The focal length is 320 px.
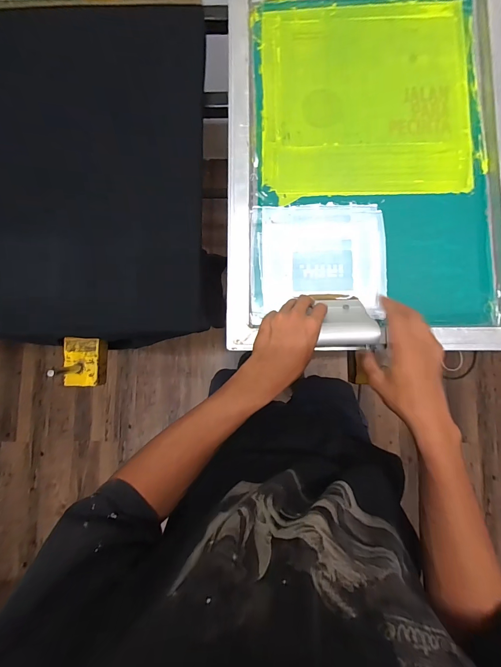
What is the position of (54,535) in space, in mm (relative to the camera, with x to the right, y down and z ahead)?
(-174, 176, 294)

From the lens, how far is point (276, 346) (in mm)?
380

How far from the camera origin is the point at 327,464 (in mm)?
390

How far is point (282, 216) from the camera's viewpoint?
515 millimetres

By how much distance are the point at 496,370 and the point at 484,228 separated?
3.538 feet

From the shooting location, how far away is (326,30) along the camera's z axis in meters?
0.514

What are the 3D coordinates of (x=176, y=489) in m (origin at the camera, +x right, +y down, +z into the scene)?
(-0.080, 0.162, 0.349)

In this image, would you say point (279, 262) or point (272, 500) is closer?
point (272, 500)

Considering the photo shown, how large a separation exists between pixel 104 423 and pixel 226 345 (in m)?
1.094

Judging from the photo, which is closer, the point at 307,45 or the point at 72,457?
the point at 307,45

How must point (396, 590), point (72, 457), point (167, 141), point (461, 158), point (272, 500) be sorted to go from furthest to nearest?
point (72, 457), point (167, 141), point (461, 158), point (272, 500), point (396, 590)

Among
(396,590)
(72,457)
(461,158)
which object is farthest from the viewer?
(72,457)

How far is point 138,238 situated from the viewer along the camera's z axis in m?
0.560

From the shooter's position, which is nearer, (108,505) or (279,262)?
(108,505)

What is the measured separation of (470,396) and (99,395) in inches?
61.21

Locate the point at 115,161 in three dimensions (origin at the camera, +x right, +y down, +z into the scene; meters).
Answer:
(-0.238, -0.307, 0.525)

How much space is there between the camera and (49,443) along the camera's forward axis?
4.456 ft

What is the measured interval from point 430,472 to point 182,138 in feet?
2.122

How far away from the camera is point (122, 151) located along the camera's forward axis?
53.1 cm

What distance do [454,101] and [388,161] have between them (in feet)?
0.525

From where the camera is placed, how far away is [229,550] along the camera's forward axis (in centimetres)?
24.9

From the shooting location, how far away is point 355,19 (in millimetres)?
511

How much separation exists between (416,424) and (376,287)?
23.7 centimetres
